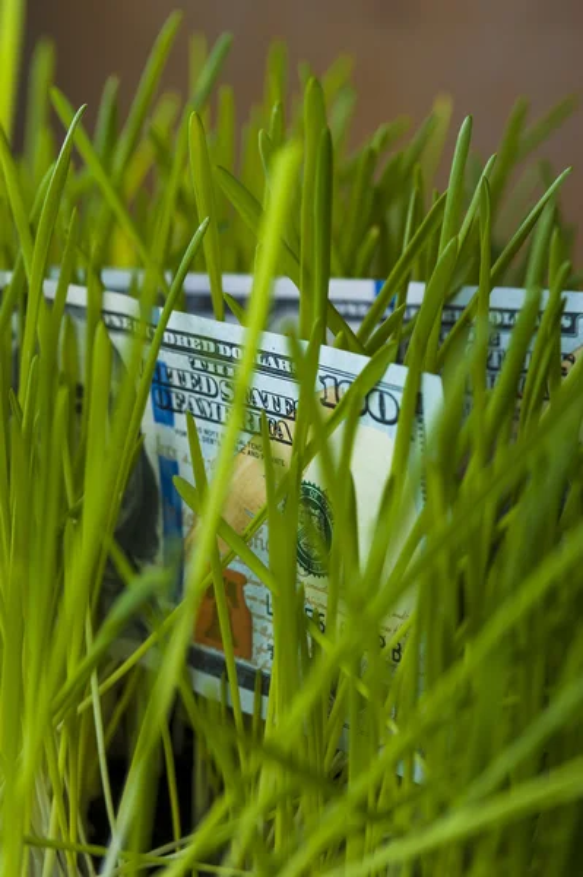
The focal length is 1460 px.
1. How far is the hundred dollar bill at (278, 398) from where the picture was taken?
~9.3 in.
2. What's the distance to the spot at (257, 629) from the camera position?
~9.9 in.
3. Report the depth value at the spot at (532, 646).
~7.6 in.
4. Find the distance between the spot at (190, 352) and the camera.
~9.7 in.
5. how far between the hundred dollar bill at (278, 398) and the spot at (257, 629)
~1.7 in.
